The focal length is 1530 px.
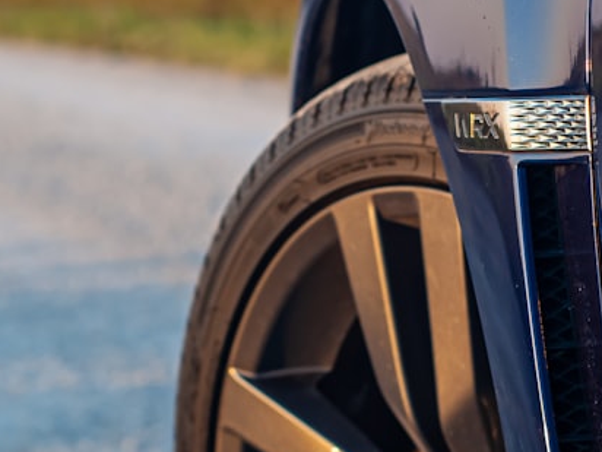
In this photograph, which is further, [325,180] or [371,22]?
[371,22]

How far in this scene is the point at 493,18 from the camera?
147 centimetres

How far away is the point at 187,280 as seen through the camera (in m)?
5.02

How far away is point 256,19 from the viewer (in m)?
15.2

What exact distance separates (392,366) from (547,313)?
0.33 meters

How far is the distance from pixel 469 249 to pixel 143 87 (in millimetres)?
9475

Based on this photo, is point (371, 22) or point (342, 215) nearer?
point (342, 215)

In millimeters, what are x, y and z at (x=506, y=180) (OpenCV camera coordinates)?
(190, -42, 1428)

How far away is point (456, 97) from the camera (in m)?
1.52

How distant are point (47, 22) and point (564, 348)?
1675 centimetres

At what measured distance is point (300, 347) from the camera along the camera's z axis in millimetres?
1840

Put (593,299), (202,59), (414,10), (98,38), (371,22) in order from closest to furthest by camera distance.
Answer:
(593,299) → (414,10) → (371,22) → (202,59) → (98,38)

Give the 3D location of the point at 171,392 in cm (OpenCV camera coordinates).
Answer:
(-33, 42, 386)

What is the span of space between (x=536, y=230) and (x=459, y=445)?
0.32m

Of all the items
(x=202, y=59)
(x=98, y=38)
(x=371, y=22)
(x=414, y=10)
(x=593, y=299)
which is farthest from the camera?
(x=98, y=38)

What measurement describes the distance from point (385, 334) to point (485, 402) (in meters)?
0.14

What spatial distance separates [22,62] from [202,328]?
12.4m

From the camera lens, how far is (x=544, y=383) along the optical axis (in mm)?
1402

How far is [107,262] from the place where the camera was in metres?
5.28

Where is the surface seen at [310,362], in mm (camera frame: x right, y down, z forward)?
(11, 164, 1854)

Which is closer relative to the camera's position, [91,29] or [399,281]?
[399,281]

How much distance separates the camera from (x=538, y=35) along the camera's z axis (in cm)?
141

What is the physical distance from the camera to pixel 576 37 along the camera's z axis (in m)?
1.38
